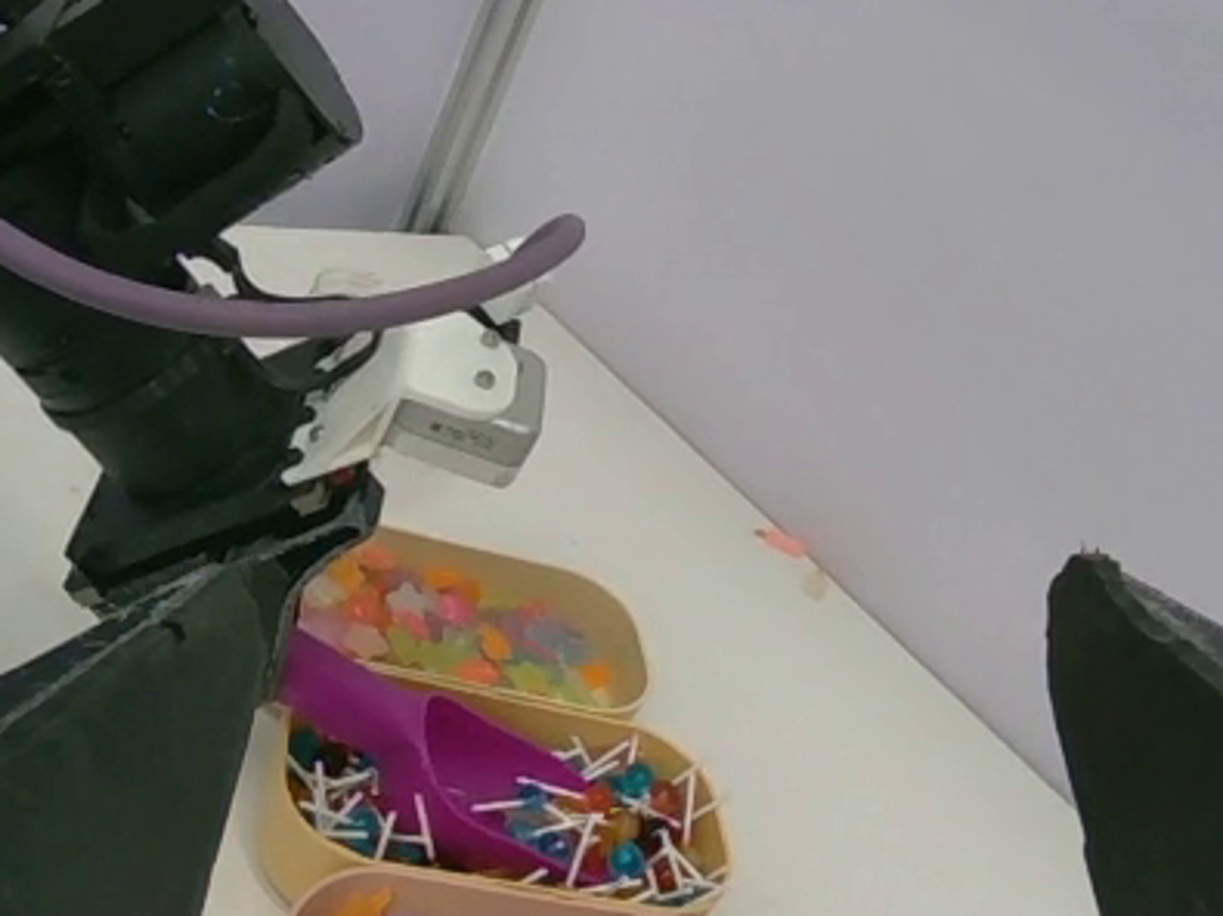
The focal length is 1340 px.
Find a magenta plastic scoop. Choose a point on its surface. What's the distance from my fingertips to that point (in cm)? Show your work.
Where the fingertips would meet: pixel (649, 590), depth ~ 14.9 cm
Magenta plastic scoop: pixel (453, 765), depth ~ 53.5 cm
Forward = object depth - fingertip depth = 53.5 - 14.9 = 38.6 cm
Right of the fingertips ~ -8.2 cm
Down from the fingertips ~ 11.7 cm
Straight-line distance = sqrt(forward**2 + right**2 + down**2) = sqrt(38.6**2 + (-8.2)**2 + 11.7**2) = 41.2 cm
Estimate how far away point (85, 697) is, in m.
0.10
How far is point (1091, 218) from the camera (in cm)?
74.3
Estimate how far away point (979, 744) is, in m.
0.79
